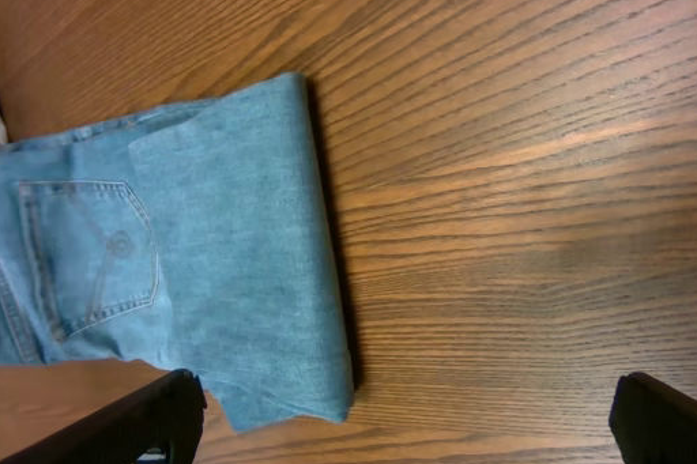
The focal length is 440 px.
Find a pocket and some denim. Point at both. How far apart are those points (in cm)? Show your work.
Pocket: at (89, 240), depth ≈ 39.7 cm
Denim: at (155, 261), depth ≈ 36.5 cm
Offset across the image ≈ 8.2 cm
Depth offset = 39.7 − 36.5 = 3.2 cm
Distance = √(offset across the image² + depth offset²) = √(8.2² + 3.2²) = 8.8 cm
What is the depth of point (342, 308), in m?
0.295
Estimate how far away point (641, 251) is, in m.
0.212
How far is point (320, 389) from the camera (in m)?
0.290
